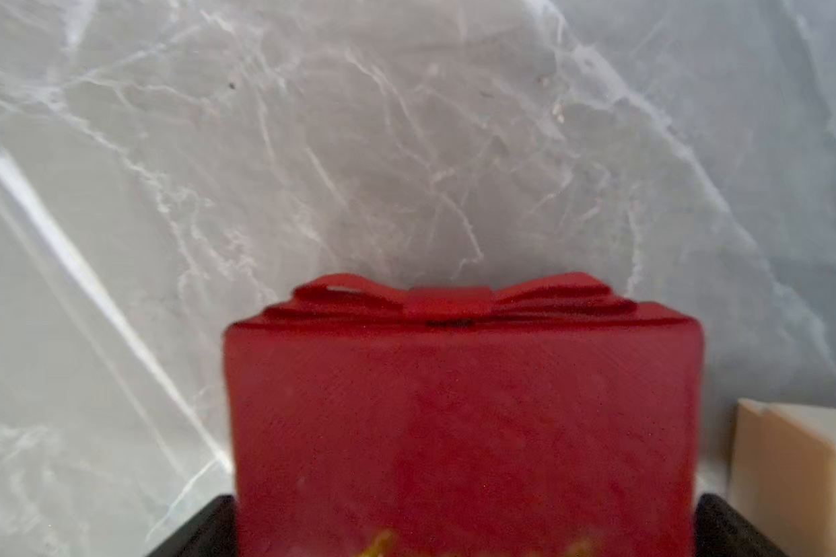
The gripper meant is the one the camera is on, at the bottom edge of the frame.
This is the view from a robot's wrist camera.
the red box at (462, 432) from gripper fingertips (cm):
2.9
